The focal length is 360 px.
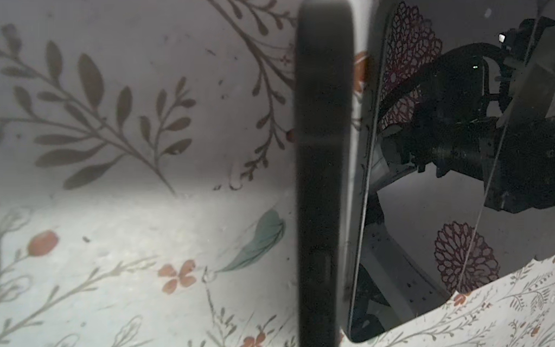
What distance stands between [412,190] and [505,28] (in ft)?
0.22

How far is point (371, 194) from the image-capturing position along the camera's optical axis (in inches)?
5.33

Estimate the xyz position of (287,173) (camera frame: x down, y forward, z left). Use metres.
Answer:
(0.000, 0.126, -0.004)

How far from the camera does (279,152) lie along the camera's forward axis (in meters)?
0.12

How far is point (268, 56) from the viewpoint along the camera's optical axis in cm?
10.6

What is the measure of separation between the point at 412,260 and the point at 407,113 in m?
0.07

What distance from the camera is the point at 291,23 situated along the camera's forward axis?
10.5cm

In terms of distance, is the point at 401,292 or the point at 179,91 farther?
the point at 401,292

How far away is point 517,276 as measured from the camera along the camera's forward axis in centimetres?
23.5

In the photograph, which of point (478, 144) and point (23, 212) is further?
point (478, 144)

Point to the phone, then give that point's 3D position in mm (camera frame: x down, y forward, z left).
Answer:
(448, 216), at (19, 161, -80)

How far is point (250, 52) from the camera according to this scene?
0.342 ft

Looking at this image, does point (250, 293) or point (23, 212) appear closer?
point (23, 212)

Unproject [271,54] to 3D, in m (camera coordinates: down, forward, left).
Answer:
(-0.032, 0.107, 0.001)

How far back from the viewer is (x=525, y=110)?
0.15 metres

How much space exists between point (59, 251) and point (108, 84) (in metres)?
0.05

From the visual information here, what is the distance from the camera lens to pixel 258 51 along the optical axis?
0.345 ft

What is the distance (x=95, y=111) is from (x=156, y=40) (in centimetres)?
2.2
